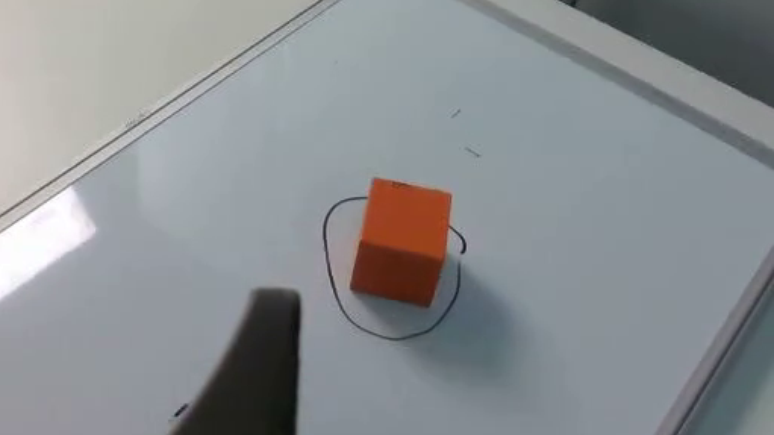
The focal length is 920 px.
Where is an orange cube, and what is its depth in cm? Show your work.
Pixel: (402, 249)
Opposite edges: (392, 298), (414, 185)
Apparent span = √((414 - 392)² + (298 - 185)²) = 115 px
Actual span ≈ 6.8 cm
Depth = focal length × actual span / apparent span = 920 × 6.8 / 115 = 54.4 cm
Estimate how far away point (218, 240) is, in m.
0.579
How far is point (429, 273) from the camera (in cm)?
52.6
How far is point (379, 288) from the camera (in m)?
0.546
